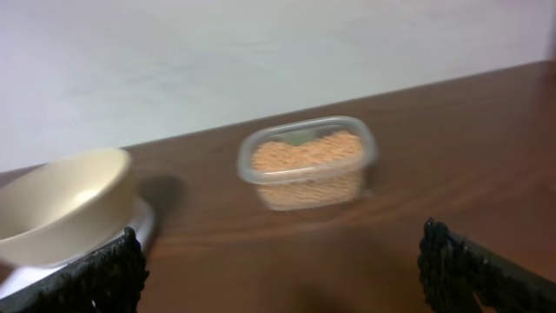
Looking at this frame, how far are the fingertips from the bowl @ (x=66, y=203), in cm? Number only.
40.5
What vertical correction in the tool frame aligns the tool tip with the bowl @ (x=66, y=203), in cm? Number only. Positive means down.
14.8
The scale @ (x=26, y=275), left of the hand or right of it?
left
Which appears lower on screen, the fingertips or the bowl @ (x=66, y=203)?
the fingertips
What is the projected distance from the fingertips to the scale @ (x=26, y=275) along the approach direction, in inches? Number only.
6.2
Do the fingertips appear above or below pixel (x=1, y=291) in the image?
above
